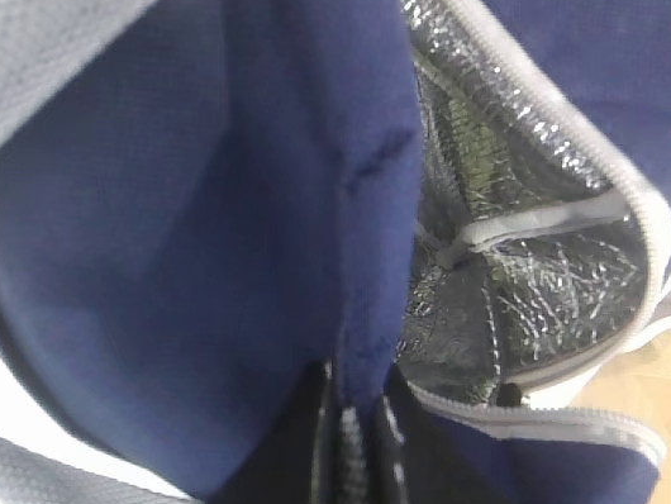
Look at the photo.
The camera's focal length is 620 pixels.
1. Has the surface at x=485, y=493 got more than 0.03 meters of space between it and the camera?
Yes
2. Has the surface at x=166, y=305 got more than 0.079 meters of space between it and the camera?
Yes
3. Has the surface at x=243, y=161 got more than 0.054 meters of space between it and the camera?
Yes
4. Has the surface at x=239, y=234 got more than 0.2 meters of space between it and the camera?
No
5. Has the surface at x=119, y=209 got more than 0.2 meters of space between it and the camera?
No
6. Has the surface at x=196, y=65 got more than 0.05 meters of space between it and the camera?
Yes
